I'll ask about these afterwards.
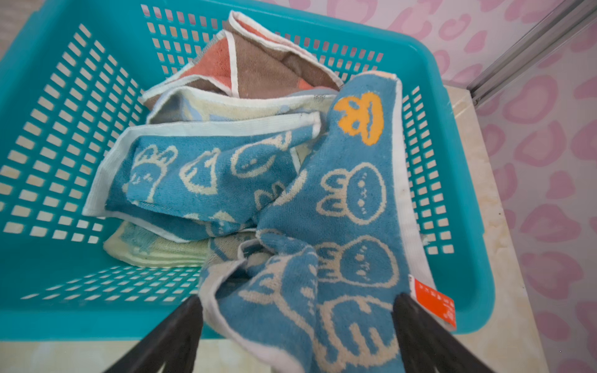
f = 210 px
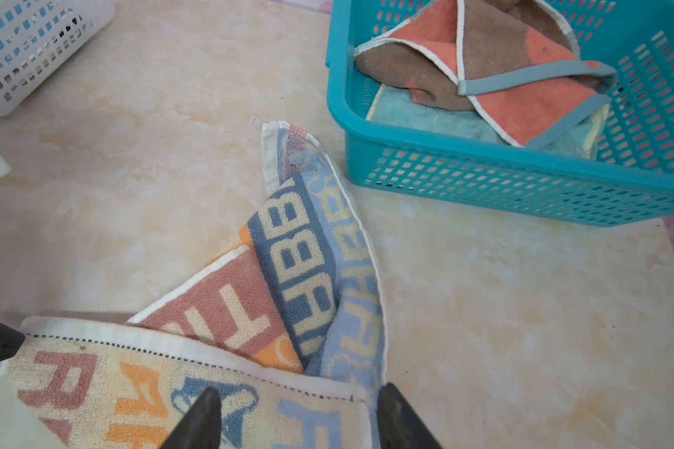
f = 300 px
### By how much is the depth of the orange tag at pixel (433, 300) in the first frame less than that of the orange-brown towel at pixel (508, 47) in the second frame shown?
17.7 cm

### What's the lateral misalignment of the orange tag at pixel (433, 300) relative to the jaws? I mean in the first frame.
Right by 8.6 cm

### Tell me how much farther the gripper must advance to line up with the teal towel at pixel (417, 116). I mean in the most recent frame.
29.2 cm

